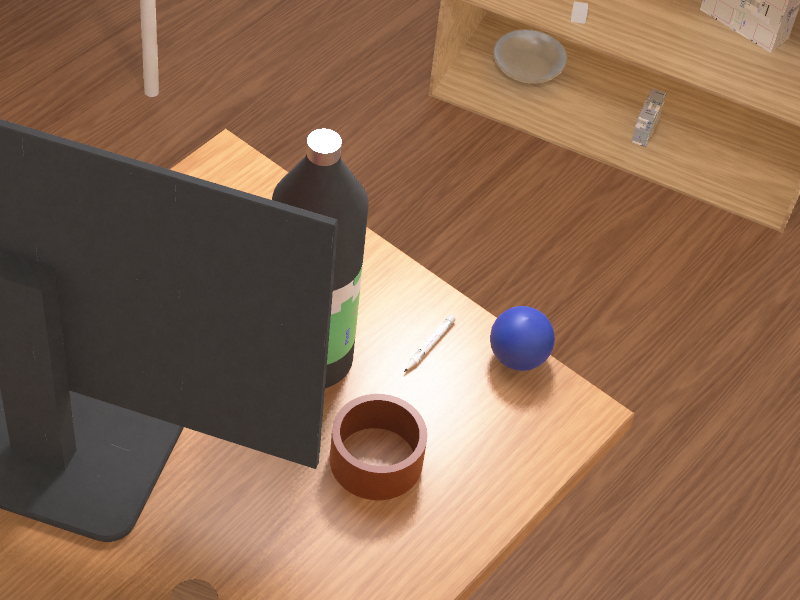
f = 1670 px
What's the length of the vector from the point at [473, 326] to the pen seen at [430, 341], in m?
0.06 meters
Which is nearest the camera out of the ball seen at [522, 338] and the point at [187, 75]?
The ball seen at [522, 338]
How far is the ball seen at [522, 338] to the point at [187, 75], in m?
1.73 meters
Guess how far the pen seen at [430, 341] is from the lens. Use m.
1.71 meters
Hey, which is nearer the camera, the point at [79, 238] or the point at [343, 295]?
The point at [79, 238]
